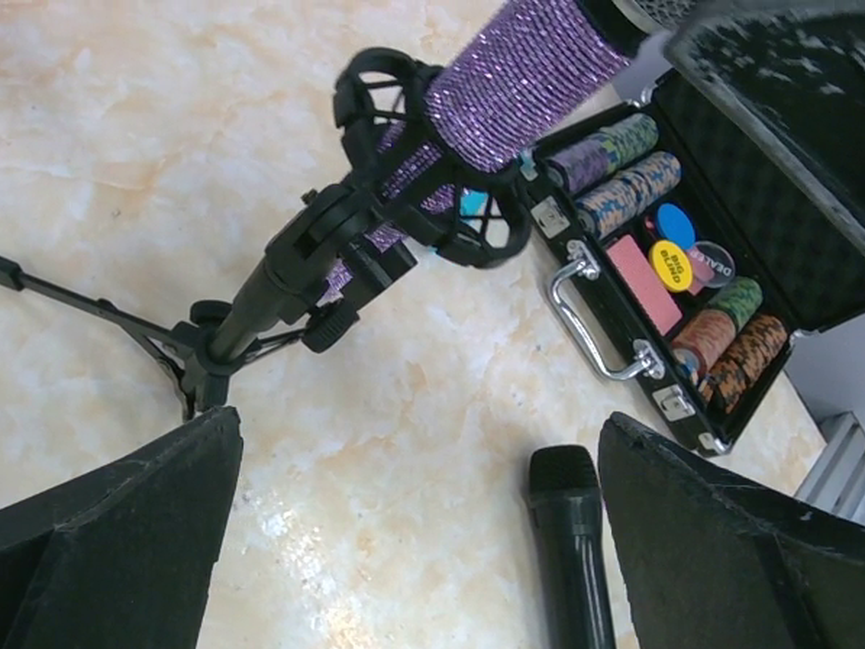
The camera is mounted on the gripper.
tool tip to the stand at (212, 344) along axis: 4 inches
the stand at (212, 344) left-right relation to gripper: Left
